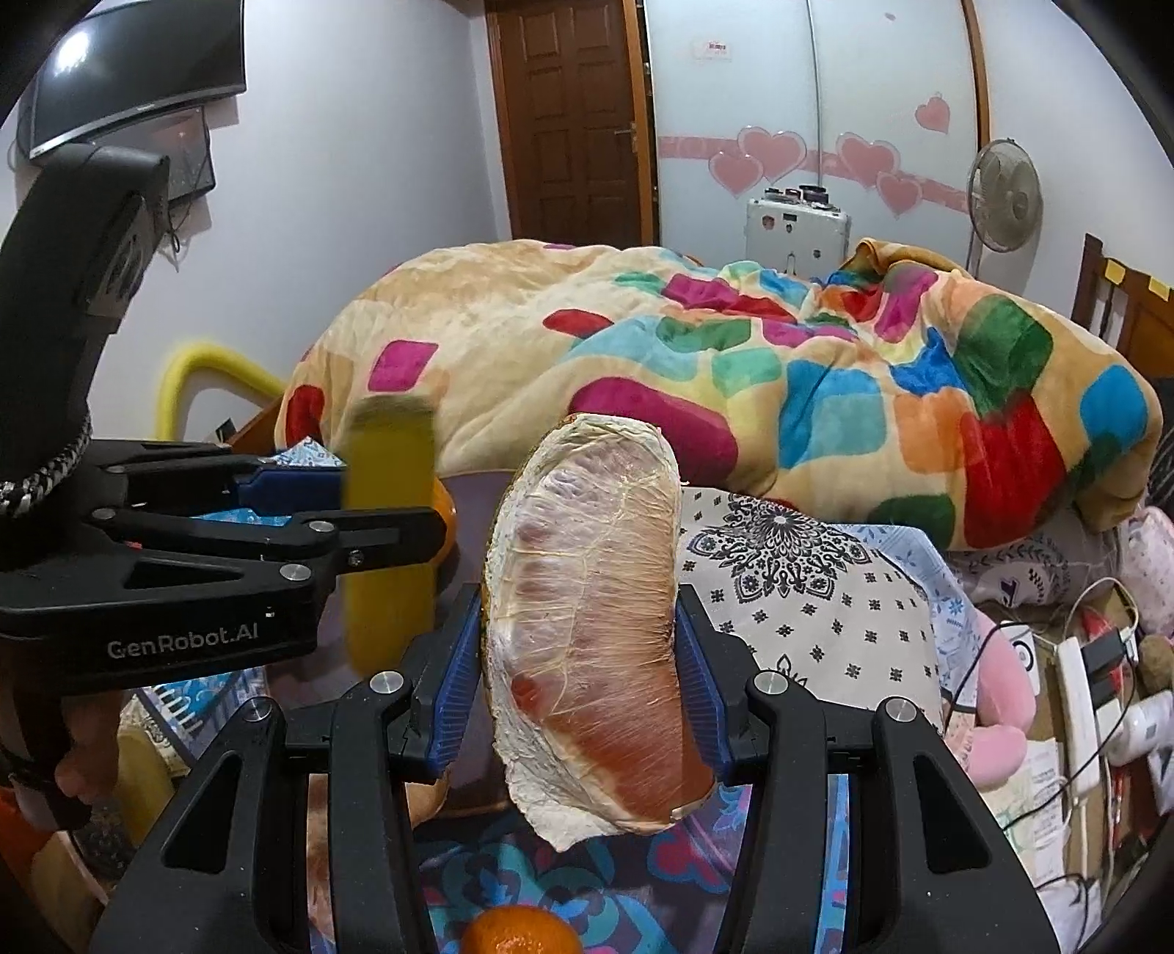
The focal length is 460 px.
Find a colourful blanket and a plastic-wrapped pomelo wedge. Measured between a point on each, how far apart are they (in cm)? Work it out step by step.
Colourful blanket: pixel (907, 392), depth ~ 39.0 cm
Plastic-wrapped pomelo wedge: pixel (593, 740), depth ~ 9.2 cm
Gap in the image plane ~ 39.4 cm
Depth gap = 39.0 - 9.2 = 29.8 cm
Straight-line distance = sqrt(gap in the image plane**2 + depth gap**2) = sqrt(39.4**2 + 29.8**2) = 49.4 cm
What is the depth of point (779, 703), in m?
0.067
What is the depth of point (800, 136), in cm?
121.8
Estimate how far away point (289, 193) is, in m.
1.049
